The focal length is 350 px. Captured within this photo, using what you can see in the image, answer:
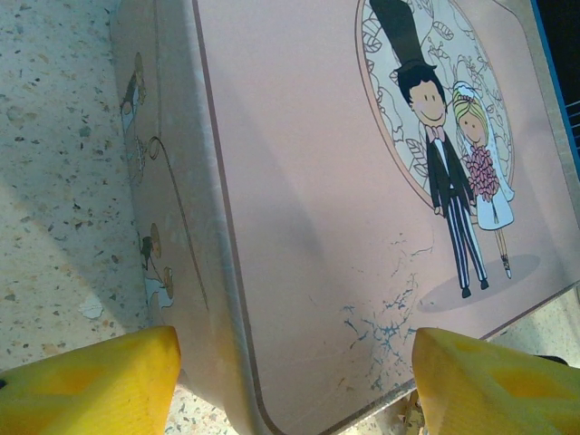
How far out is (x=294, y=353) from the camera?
87 mm

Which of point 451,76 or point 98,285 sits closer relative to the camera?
point 98,285

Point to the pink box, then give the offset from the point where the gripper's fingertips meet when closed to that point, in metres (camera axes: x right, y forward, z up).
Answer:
[308, 181], offset (0.004, 0.008, 0.044)

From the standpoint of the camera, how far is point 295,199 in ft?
0.319

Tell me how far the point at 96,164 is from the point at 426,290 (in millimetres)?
137

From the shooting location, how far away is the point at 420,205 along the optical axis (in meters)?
0.125

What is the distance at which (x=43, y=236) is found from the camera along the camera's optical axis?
129 millimetres

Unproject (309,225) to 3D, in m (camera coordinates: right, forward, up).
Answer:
(0.005, 0.098, -0.002)

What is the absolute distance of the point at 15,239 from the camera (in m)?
0.125

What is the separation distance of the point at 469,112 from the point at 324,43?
0.282 feet

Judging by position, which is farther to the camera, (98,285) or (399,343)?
(98,285)

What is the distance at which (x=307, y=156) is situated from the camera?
0.102 m

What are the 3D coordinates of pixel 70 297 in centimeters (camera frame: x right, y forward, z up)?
(-8.2, 13.1, -3.0)

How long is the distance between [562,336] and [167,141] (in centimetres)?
45.4

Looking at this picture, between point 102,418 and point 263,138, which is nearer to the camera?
point 102,418

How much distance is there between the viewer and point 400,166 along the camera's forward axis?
123 mm

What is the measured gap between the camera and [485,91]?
17.5cm

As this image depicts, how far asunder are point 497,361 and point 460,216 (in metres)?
0.079
